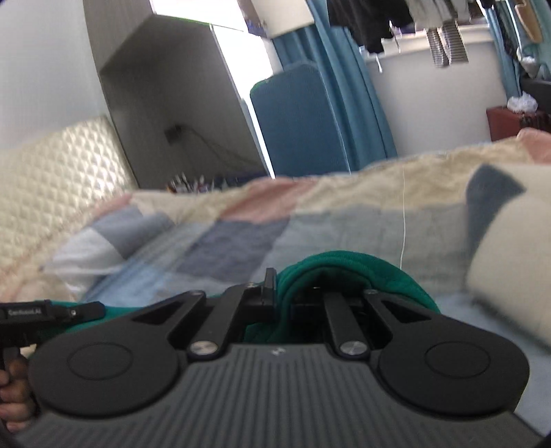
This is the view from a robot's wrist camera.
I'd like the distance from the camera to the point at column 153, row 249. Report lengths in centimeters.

~52 centimeters.

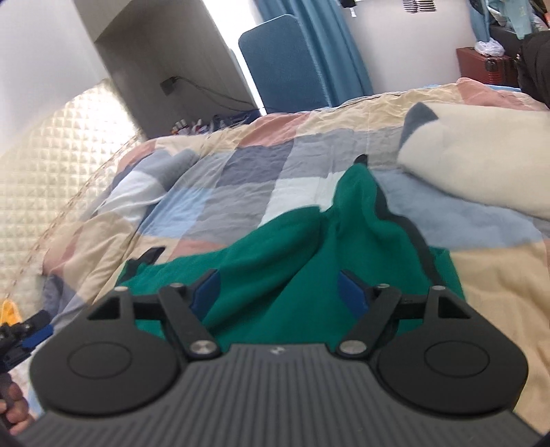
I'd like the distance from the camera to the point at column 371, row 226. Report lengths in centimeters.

~25 centimeters.

